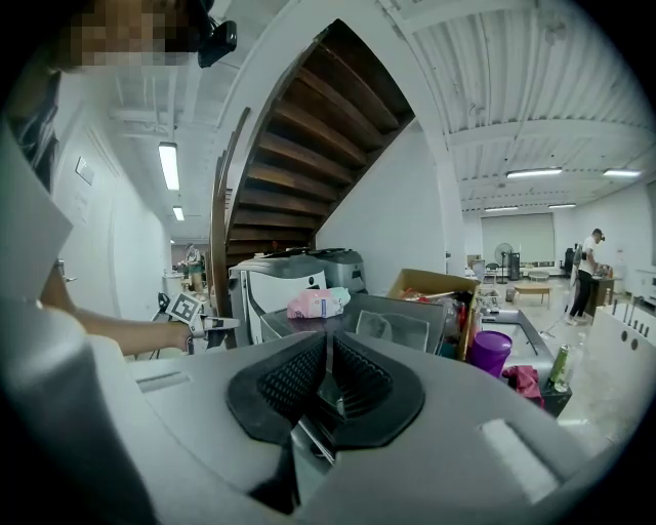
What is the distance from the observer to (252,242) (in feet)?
6.273

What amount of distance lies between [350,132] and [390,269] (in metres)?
1.421

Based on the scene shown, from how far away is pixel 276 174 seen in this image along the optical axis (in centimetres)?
126.6

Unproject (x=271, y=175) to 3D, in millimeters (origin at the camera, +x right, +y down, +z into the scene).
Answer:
(-511, -731, 1234)

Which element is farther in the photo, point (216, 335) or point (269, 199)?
point (269, 199)

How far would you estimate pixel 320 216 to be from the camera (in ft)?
6.871

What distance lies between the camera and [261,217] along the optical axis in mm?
1619

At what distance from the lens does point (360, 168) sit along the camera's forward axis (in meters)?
1.651

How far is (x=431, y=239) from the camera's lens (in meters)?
1.303

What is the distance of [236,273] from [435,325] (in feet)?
3.714

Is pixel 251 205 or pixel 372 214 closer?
pixel 251 205

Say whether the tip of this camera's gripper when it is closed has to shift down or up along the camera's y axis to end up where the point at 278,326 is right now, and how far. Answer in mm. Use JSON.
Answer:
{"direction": "down", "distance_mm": 182}

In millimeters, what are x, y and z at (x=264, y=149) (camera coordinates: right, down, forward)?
(-485, -830, 988)

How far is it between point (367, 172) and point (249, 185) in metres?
1.274

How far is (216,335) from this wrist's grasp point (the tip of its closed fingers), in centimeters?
41.0

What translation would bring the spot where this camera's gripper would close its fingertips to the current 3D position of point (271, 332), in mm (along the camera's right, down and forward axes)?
(-191, 203, 378)

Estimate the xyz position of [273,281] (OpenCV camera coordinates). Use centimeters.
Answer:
(-31.0, 13.0, 83.0)

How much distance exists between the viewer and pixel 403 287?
1095 mm

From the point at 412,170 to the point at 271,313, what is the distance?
1.709 meters

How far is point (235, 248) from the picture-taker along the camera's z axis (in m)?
1.755

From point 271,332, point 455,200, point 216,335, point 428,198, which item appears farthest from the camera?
point 455,200

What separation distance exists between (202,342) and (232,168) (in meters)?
1.924

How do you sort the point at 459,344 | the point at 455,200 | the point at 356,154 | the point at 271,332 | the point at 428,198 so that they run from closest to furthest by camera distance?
the point at 271,332, the point at 459,344, the point at 428,198, the point at 356,154, the point at 455,200

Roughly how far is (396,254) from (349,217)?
73.0cm

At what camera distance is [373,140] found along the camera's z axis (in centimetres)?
134.3

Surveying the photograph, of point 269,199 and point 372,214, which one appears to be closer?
point 269,199

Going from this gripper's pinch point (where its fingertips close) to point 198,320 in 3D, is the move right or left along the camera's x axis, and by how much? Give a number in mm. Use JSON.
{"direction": "left", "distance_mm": 304}
